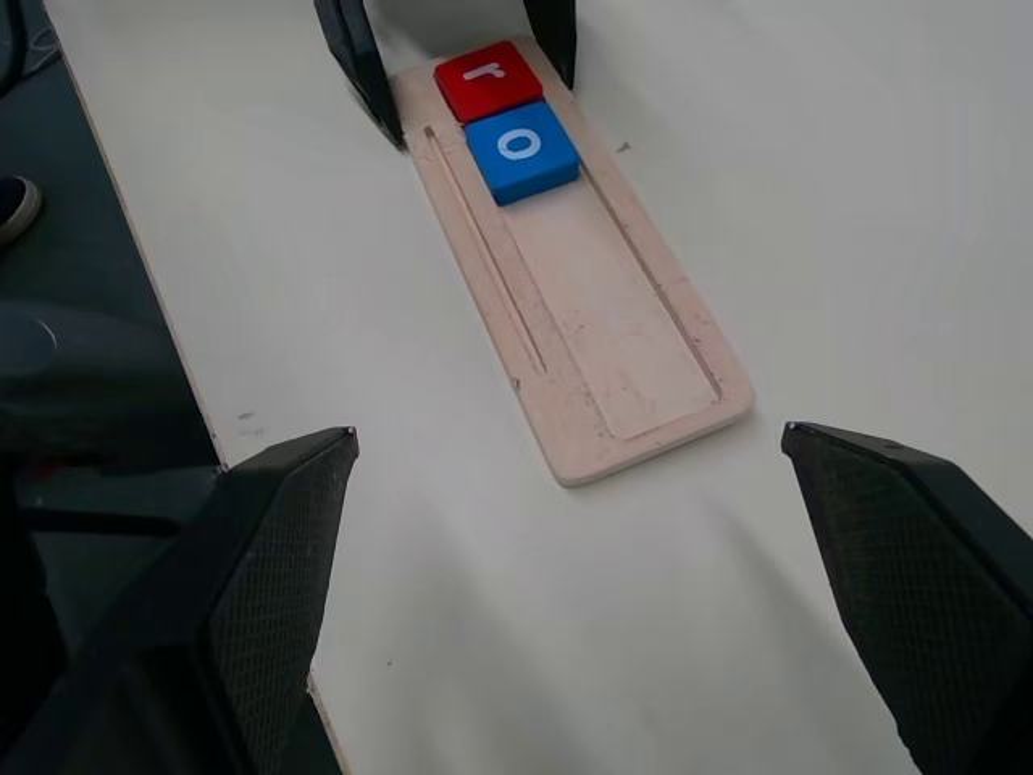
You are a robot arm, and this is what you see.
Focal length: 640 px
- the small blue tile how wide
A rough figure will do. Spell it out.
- Three centimetres
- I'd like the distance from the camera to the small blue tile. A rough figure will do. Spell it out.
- Twenty-two centimetres
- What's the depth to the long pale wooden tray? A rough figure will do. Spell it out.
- Twenty centimetres
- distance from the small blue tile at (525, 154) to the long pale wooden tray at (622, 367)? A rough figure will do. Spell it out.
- Nine centimetres
